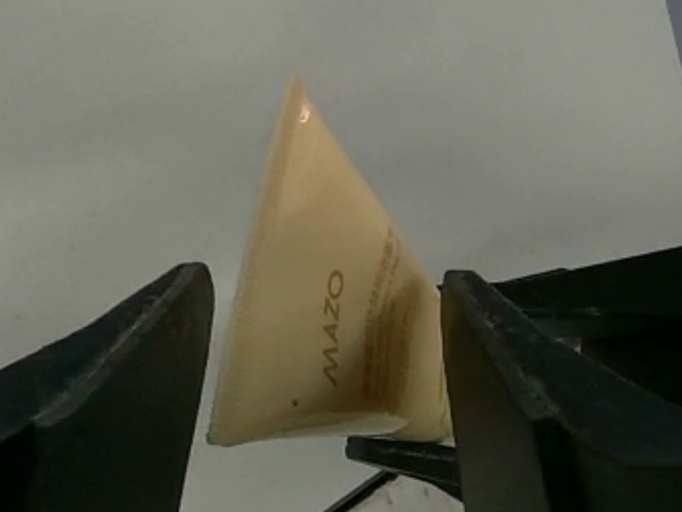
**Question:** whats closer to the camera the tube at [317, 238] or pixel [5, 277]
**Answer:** tube at [317, 238]

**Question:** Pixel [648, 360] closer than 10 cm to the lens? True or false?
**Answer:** false

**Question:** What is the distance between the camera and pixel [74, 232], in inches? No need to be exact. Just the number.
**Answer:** 15

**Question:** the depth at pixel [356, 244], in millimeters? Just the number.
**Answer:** 137

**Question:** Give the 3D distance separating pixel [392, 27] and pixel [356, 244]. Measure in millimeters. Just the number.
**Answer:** 394

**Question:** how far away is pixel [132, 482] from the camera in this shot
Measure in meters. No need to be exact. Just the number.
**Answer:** 0.10

